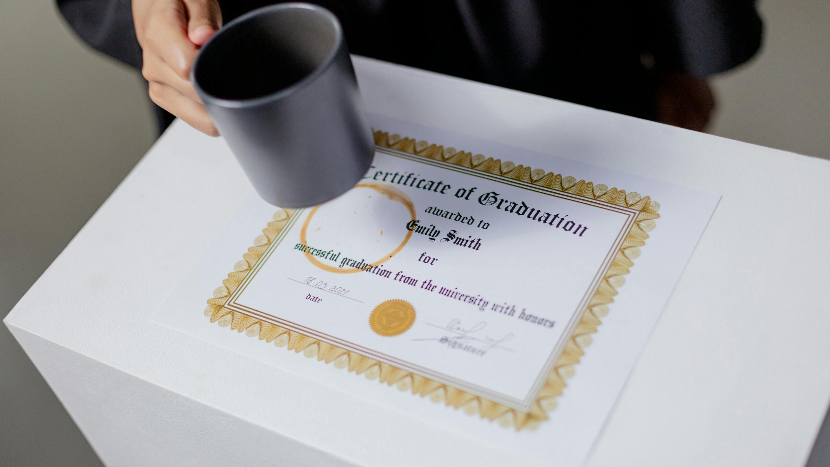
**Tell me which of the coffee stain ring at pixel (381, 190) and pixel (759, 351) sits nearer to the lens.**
pixel (759, 351)

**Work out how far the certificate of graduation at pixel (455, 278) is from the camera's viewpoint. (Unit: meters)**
0.604 meters

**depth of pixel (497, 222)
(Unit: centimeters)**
62.5 centimeters

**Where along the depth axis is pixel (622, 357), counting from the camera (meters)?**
0.562 meters

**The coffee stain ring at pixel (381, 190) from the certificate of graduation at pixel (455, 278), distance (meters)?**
0.089 meters

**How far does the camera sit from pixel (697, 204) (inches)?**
24.1 inches

